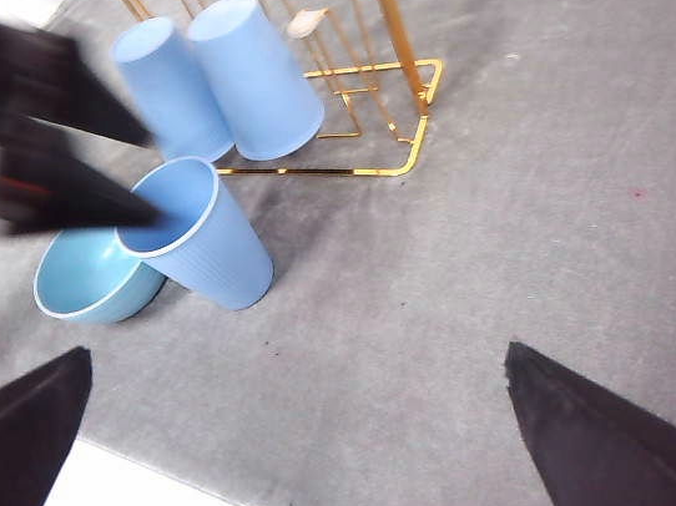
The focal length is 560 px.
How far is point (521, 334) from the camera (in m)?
0.34
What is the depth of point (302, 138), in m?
0.46
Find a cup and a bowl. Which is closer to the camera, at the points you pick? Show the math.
Cup: at (270, 105), depth: about 43.3 cm
Bowl: at (90, 281), depth: about 51.3 cm
Compare the depths: 43.3 < 51.3
Answer: cup
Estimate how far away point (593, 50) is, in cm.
43.3
